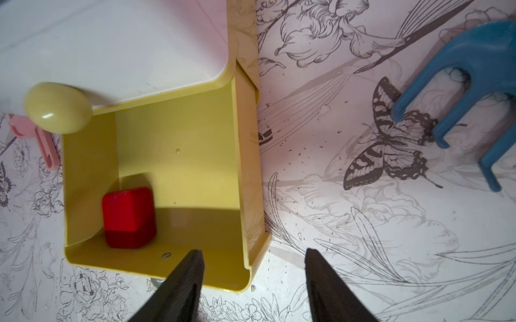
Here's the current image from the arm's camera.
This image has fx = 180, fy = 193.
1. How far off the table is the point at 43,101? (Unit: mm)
116 millimeters
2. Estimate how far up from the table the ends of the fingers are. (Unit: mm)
83 millimeters
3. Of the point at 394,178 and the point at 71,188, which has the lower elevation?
the point at 394,178
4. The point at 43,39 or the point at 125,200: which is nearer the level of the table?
the point at 125,200
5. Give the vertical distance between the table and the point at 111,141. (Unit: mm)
15 millimeters
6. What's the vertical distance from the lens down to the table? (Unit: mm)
175 millimeters
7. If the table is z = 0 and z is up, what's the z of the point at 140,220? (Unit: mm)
25 millimeters
